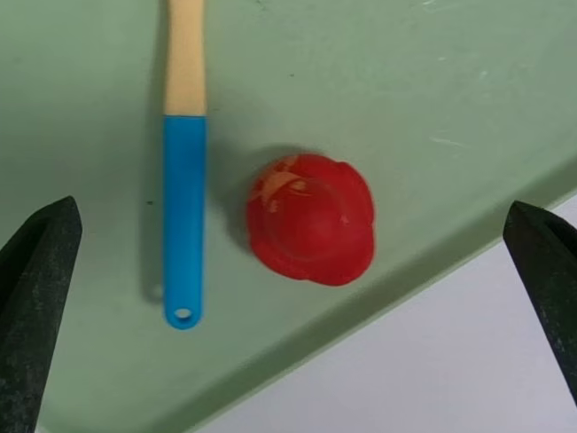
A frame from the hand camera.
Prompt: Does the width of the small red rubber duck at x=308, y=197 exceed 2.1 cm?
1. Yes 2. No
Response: 1. Yes

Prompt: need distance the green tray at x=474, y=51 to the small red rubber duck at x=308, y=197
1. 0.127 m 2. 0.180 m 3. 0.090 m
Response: 3. 0.090 m

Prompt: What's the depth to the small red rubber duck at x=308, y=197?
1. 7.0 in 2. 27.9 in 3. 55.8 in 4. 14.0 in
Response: 1. 7.0 in

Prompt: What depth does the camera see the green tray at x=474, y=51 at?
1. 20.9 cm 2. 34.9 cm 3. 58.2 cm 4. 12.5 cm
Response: 1. 20.9 cm

